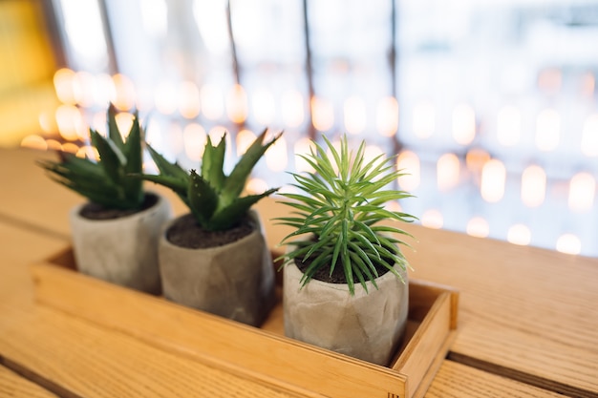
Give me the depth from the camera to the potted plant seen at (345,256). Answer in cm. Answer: 53.6 centimeters.
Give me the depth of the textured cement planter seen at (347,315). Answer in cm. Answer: 53.0 centimeters.
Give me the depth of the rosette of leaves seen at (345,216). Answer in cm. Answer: 54.4 centimeters.
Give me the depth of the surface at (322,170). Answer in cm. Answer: 56.2 centimeters.
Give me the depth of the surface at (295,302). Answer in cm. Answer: 54.7 centimeters.
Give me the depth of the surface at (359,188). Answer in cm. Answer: 54.5 centimeters.
